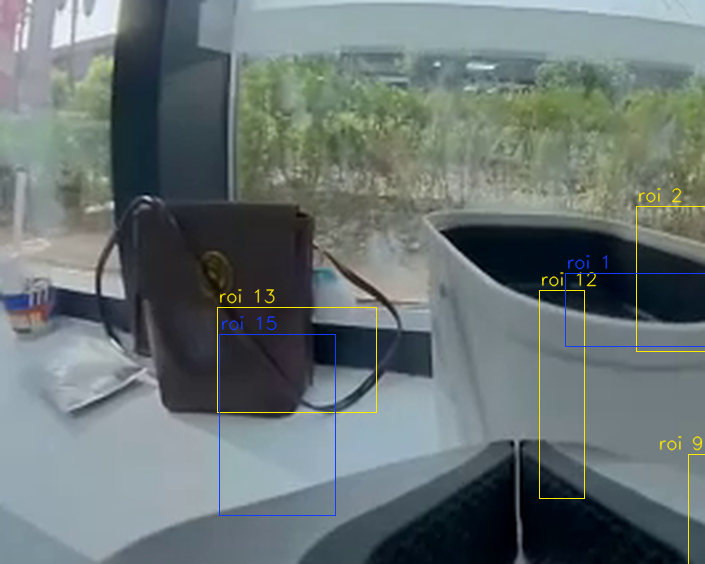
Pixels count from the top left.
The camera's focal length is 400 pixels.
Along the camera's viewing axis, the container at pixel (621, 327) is 10 centimetres out.
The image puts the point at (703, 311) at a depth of 18 centimetres.
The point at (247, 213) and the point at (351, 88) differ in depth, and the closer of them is the point at (247, 213).
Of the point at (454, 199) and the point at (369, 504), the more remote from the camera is the point at (454, 199).
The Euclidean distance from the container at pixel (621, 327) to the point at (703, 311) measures 16 centimetres.
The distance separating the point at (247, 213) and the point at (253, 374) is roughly 14 centimetres.
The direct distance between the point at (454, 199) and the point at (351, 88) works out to 18 centimetres.
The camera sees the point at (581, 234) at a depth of 29 centimetres.
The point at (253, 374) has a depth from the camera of 37 centimetres.
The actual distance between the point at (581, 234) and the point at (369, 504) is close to 29 centimetres.
